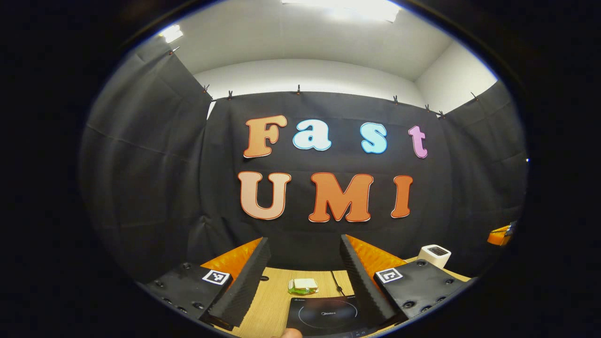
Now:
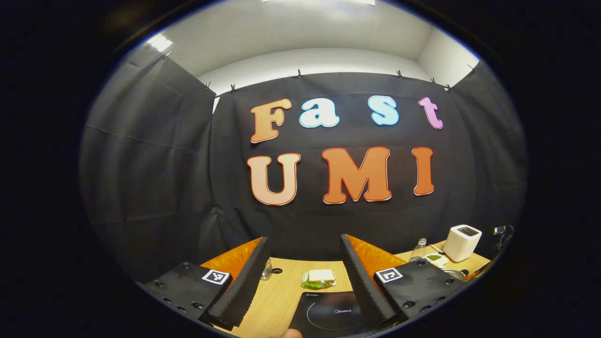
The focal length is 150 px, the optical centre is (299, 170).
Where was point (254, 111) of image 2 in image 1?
[249, 124]
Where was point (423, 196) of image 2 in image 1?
[399, 219]
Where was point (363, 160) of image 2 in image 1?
[348, 186]
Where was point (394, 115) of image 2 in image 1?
[382, 144]
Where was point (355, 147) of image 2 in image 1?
[342, 173]
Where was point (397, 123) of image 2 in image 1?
[384, 151]
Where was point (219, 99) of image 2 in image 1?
[214, 104]
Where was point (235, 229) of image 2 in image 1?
[222, 238]
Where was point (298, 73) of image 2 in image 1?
[298, 89]
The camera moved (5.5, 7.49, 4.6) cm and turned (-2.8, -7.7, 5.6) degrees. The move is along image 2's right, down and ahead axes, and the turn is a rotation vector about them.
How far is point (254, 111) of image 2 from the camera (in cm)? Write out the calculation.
Match in image 1: (249, 124)
Lens distortion: too large to triangulate
Depth by eye ≈ 87.0 cm
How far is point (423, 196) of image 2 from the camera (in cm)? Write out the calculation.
Match in image 1: (399, 219)
Lens distortion: too large to triangulate
Depth by eye ≈ 57.5 cm
